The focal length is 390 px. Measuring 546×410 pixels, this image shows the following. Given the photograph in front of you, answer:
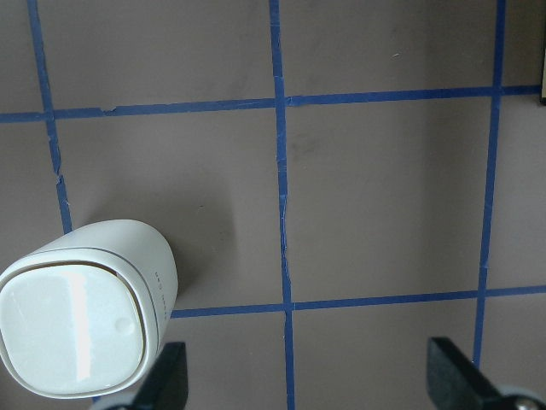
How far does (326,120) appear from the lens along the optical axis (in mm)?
427

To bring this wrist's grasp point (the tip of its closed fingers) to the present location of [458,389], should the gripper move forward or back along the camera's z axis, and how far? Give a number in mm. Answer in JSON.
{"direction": "back", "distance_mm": 39}

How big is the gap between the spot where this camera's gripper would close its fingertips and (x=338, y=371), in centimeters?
37.7

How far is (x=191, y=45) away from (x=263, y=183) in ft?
0.53

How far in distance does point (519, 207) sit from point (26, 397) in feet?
2.11

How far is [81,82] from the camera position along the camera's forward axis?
406 millimetres

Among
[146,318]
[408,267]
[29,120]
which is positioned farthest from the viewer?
[408,267]

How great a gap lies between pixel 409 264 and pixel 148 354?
30.5cm

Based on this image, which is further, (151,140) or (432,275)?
(432,275)

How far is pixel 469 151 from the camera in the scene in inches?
17.42

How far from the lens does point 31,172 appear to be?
0.42 m

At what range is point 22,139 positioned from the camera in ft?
1.36

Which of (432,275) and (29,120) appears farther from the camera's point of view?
(432,275)

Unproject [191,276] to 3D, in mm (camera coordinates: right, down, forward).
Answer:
(-101, 86, 461)

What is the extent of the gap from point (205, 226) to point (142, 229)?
69 mm

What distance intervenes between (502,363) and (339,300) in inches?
9.27

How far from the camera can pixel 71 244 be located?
0.33m

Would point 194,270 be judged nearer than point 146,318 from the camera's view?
No

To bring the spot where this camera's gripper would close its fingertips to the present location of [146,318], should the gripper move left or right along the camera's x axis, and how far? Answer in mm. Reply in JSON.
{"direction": "left", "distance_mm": 121}

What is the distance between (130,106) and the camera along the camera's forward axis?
1.360ft

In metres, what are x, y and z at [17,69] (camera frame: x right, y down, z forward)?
(-0.265, -0.135, 0.397)

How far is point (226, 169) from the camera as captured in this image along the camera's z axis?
1.427 ft

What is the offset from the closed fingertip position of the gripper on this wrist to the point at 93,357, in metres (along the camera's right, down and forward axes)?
(-0.164, 0.069, 0.167)

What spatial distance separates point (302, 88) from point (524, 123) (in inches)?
9.89

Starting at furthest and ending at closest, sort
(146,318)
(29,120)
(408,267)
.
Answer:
1. (408,267)
2. (29,120)
3. (146,318)

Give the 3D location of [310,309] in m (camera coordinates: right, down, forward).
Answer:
(0.039, 0.130, 0.477)

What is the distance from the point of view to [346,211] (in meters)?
0.45
